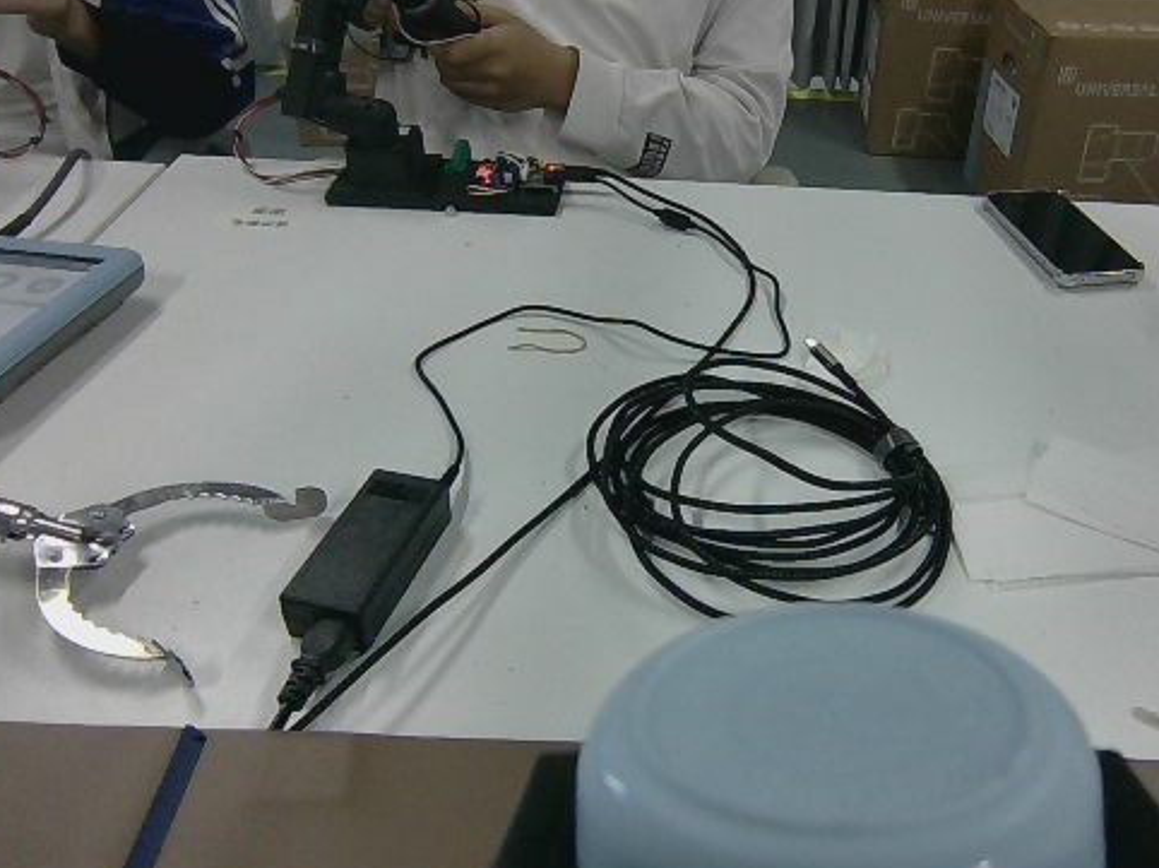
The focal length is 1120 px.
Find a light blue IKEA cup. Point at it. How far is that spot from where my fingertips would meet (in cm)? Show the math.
Where the fingertips would meet: at (825, 806), depth ≈ 16.0 cm
Light blue IKEA cup: at (830, 789), depth ≈ 11.1 cm
Forward = object depth - fingertip depth = 11.1 - 16.0 = -4.9 cm
Right of the fingertips ≈ -0.3 cm
Down from the fingertips ≈ -1.9 cm
Total distance = √(forward² + right² + down²) = √((-4.9)² + (-0.3)² + (-1.9)²) = 5.3 cm
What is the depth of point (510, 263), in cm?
89.9
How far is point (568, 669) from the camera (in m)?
0.568
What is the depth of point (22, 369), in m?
0.710
